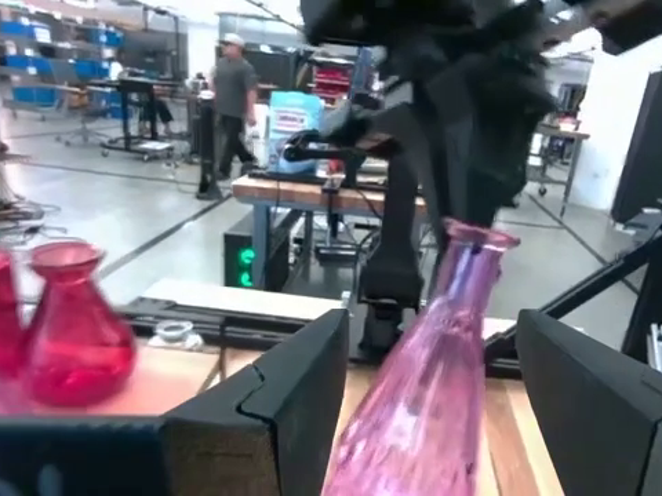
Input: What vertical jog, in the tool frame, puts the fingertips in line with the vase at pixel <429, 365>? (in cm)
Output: 5.2 cm down
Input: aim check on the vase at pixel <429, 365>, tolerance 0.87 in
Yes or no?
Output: no
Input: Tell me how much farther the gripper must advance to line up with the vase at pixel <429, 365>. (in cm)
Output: 6.1 cm
